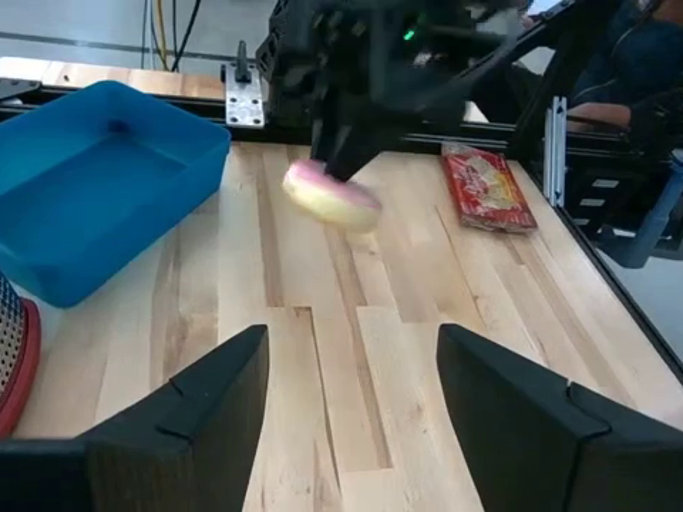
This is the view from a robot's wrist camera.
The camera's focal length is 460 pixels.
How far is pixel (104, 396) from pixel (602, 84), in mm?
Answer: 1108 mm
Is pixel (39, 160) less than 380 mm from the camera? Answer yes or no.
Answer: no
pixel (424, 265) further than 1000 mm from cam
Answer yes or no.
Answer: no
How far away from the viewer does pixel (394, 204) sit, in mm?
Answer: 581 mm
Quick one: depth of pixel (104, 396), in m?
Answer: 0.338 m
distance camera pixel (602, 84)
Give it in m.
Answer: 1.015 m
